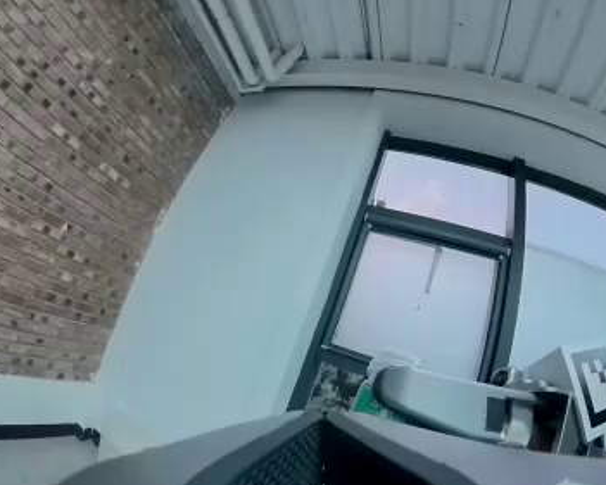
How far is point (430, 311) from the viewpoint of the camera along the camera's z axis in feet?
4.049

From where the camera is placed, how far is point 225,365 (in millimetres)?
1083

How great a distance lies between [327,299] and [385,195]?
0.788 m

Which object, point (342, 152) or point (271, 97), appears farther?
point (271, 97)

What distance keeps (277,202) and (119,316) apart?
118.1 cm

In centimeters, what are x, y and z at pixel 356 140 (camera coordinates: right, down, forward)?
(29.9, -59.0, 145.4)

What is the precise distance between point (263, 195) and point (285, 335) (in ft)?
2.569

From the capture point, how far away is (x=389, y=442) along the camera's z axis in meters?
0.065

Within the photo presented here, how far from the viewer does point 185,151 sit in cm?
166.6

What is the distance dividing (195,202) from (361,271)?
1.094 m

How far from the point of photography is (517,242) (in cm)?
119.3

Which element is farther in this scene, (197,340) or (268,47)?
(268,47)

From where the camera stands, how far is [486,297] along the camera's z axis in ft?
3.864

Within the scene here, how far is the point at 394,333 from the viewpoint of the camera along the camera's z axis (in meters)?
1.233

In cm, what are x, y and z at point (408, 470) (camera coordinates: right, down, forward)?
(2.8, 6.1, 5.1)

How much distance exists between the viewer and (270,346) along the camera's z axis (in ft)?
3.508

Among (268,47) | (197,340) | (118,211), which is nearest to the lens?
(197,340)

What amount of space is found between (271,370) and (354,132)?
4.535 feet

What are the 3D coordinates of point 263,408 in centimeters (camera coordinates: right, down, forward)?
(-17.5, 68.2, 93.9)

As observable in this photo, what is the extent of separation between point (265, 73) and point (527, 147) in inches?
69.31

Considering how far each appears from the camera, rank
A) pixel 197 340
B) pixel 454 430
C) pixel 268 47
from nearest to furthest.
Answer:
1. pixel 454 430
2. pixel 197 340
3. pixel 268 47

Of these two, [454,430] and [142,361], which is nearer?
[454,430]

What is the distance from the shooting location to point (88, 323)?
47.39 inches
